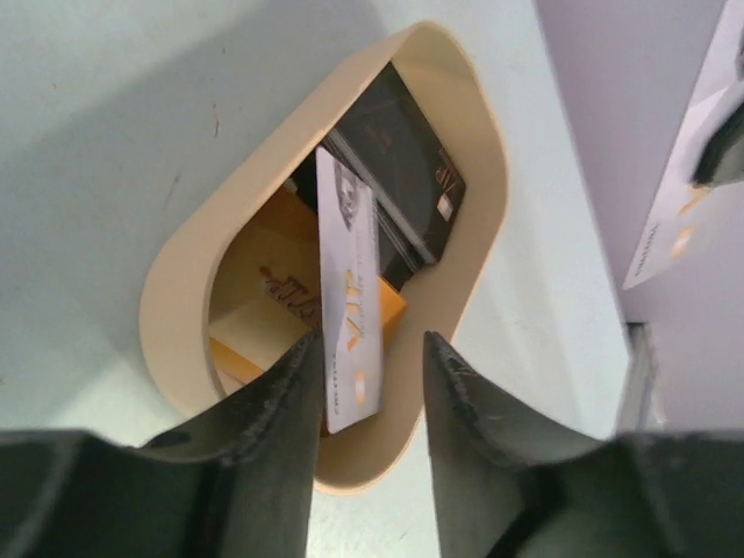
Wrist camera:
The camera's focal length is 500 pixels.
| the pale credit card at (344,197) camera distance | 17.0 centimeters |
